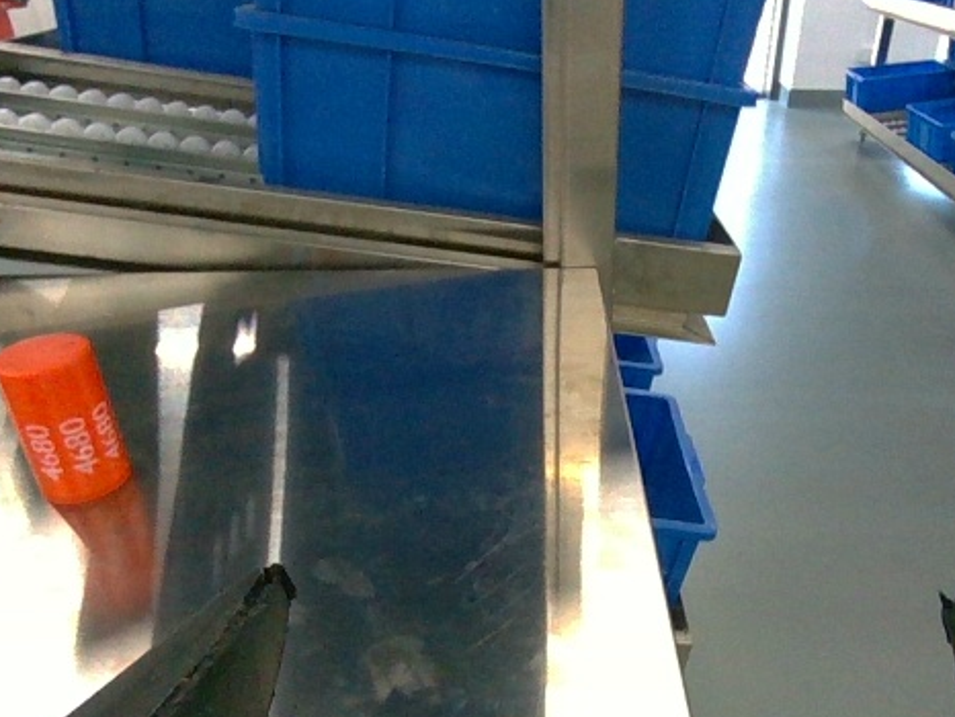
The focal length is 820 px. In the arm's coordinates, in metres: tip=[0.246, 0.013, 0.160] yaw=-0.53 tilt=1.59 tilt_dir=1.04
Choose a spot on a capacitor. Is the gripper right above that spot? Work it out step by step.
Capacitor: at (62, 420)
Going straight down, the gripper lands: below the picture
Error right in the picture ≈ -0.259 m
Error up in the picture ≈ 0.286 m
Picture right, in the arm's axes = (cos(yaw), sin(yaw)) = (cos(-0.53), sin(-0.53)) = (0.863, -0.506)
Picture up, in the arm's axes = (-sin(yaw), cos(yaw)) = (0.506, 0.863)
Move = error right × picture right + error up × picture up = -0.259 × (0.863, -0.506) + 0.286 × (0.506, 0.863) = (-0.079, 0.378) m
Goal = tip + move = (0.246, 0.013) + (-0.079, 0.378) = (0.167, 0.391) m
Distance to move = √((-0.079)² + 0.378²) = 0.386 m
Lined up (within 0.02 m)? 0.386 ≥ 0.02, so no
